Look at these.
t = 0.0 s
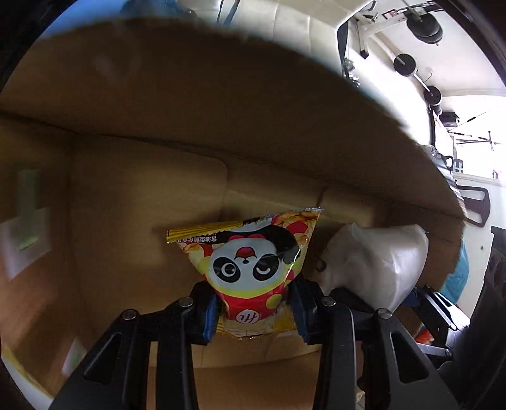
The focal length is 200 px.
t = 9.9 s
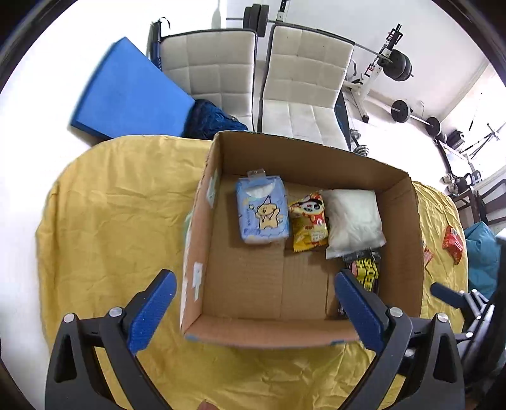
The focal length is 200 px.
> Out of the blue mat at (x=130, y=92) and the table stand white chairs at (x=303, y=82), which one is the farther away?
The table stand white chairs
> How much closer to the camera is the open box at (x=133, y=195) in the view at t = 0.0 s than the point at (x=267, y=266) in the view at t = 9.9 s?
17.9 cm
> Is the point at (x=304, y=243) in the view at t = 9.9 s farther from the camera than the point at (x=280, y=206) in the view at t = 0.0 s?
Yep
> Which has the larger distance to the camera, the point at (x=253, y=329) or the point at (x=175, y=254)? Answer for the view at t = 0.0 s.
The point at (x=175, y=254)
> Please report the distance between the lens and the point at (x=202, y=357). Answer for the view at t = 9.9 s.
22.2 cm
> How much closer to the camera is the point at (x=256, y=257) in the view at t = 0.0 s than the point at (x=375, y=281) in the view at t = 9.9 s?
16.1 cm
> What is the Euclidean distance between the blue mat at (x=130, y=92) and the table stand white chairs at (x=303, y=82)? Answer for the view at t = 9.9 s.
74.7 cm
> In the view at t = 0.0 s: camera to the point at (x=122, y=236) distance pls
10.4 cm
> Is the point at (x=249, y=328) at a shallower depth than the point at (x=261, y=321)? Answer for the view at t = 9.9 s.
Yep
